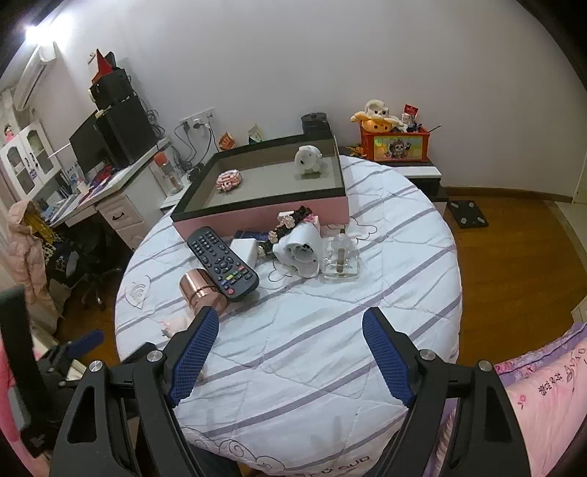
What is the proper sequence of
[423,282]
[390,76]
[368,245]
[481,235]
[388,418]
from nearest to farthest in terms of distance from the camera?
[388,418]
[423,282]
[368,245]
[390,76]
[481,235]

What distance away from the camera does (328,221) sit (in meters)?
0.312

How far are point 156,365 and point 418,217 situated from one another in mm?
335

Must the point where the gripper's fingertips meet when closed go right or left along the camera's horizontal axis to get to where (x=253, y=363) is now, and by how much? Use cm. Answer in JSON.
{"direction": "left", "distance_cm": 3.8}

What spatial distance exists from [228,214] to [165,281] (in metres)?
0.145

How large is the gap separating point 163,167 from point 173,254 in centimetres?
93.9

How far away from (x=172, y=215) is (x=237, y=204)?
12.1 cm

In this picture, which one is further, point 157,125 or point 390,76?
point 157,125

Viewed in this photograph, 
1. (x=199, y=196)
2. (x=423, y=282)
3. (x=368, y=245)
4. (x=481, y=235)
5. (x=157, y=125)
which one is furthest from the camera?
(x=157, y=125)

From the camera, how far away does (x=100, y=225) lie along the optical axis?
1391 millimetres

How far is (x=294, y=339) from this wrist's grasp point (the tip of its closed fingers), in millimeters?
103

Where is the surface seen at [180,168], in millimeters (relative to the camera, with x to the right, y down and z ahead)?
(-703, -535, 1277)

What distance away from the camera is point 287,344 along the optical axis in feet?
0.707

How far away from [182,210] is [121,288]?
7.51 inches

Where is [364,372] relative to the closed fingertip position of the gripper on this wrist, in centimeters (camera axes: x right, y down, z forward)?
(6.8, 7.5, 5.0)

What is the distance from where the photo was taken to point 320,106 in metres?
0.999

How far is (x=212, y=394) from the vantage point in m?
0.191

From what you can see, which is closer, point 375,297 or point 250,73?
point 375,297

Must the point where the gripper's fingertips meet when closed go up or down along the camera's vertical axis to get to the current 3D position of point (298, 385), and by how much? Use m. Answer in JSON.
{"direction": "down", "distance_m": 0.088}

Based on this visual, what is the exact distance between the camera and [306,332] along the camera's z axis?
0.220 meters

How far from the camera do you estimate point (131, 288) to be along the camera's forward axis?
322mm

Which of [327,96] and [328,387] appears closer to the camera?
[328,387]

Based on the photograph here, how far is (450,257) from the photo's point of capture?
0.235 metres

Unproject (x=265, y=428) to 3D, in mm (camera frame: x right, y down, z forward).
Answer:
(-22, 163, 161)

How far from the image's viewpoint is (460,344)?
0.702 metres

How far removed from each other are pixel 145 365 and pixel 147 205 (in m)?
1.217

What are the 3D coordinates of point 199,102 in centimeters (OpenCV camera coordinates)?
(-50.7, -84.3, 100.0)
